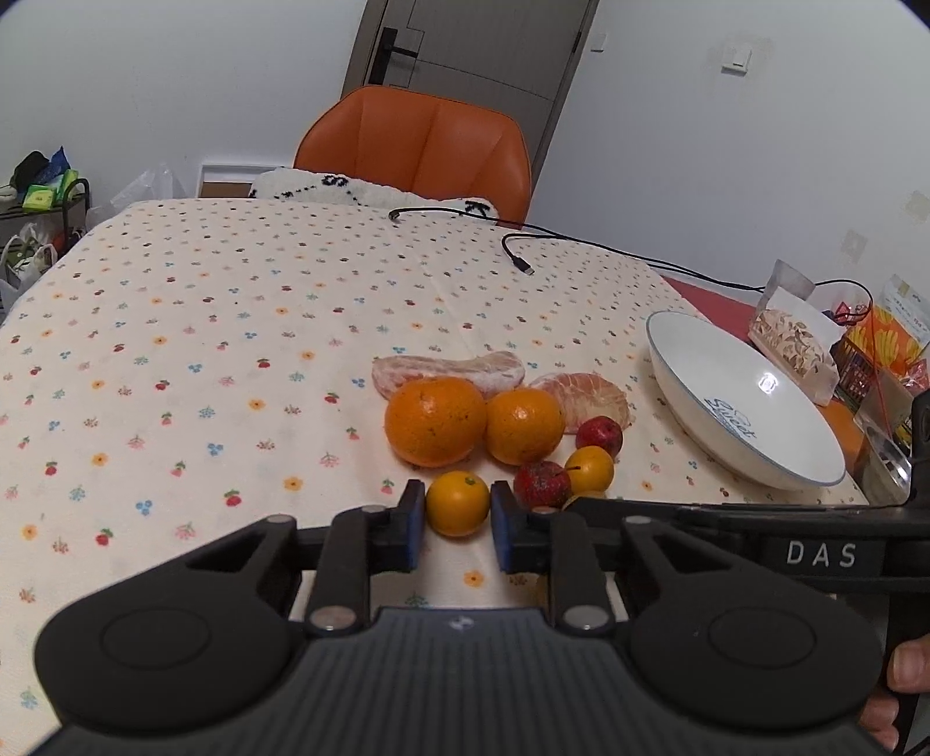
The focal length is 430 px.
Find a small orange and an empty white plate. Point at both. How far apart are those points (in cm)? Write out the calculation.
Small orange: pixel (458, 503), depth ≈ 15.4 cm
Empty white plate: pixel (744, 402), depth ≈ 32.6 cm
Difference in the image plane ≈ 25.5 cm
Depth difference = 32.6 - 15.4 = 17.2 cm
Total distance = √(difference in the image plane² + depth difference²) = √(25.5² + 17.2²) = 30.8 cm
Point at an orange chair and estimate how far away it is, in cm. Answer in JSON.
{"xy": [416, 146], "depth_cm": 79.6}
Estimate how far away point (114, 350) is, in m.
0.18
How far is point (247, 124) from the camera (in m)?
1.22
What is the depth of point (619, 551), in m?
0.09
